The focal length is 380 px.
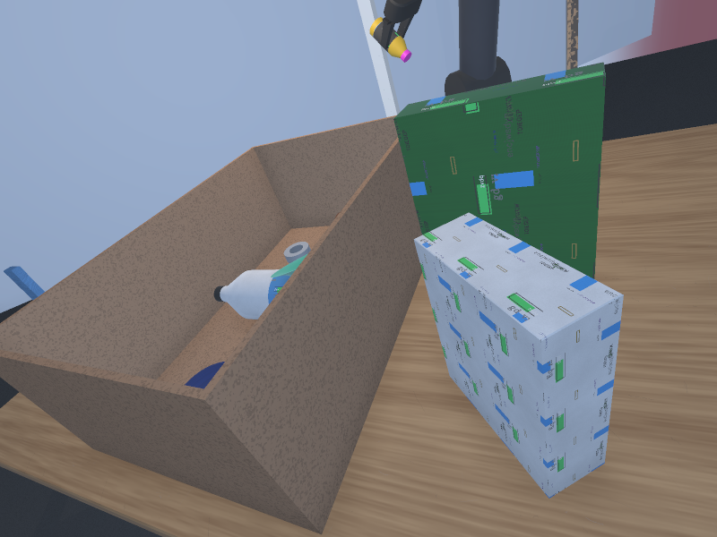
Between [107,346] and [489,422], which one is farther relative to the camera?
[107,346]

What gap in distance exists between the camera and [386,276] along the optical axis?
51.6 cm

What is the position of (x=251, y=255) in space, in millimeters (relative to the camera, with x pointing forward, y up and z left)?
(835, 29, 238)

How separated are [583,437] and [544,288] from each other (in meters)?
0.141

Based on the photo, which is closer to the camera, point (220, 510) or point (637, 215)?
point (220, 510)

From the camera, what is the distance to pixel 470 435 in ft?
1.312

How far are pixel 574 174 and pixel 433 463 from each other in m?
0.337

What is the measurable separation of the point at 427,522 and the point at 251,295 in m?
0.408

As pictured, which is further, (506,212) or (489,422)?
(506,212)

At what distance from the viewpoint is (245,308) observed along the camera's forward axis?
0.630 metres

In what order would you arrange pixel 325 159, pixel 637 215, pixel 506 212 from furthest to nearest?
pixel 325 159, pixel 637 215, pixel 506 212

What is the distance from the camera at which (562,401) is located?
10.36 inches

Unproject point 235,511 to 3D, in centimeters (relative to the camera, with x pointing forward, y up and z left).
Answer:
(41.1, -26.6, 13.5)

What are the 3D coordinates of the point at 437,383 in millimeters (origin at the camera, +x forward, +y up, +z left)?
(464, -142, -98)

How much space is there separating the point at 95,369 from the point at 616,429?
1.566 feet

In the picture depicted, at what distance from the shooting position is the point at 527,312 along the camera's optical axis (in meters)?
0.241

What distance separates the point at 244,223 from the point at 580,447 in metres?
0.711

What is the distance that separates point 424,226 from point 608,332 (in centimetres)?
29.9

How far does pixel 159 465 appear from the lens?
445mm

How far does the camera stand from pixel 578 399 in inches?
10.64

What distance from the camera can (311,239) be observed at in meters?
0.879

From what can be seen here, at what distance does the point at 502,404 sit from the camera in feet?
1.097

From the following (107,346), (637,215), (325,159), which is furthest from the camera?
(325,159)
